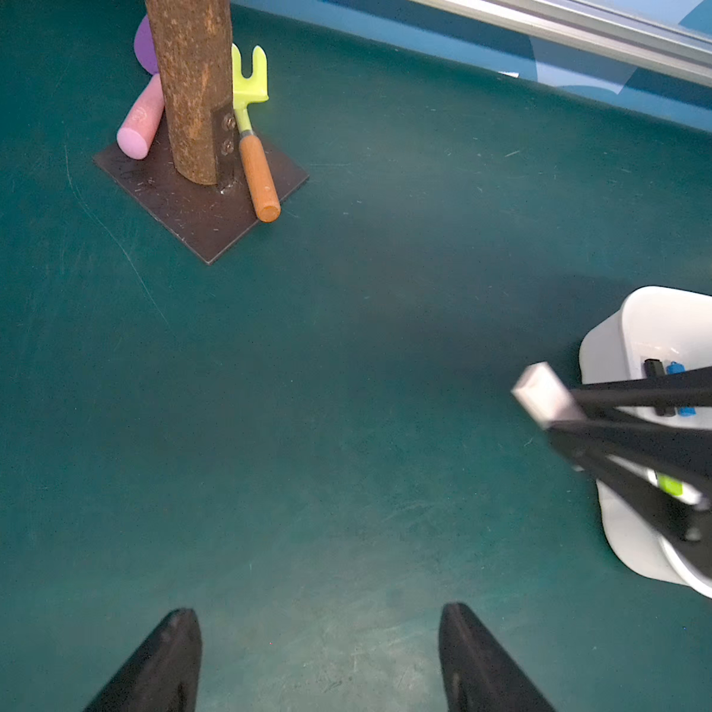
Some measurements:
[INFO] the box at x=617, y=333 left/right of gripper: Right
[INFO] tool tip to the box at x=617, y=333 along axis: 26.1 centimetres
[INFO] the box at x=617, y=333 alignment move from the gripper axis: Right by 25.6 centimetres / down by 4.1 centimetres
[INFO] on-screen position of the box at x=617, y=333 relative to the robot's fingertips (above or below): Above
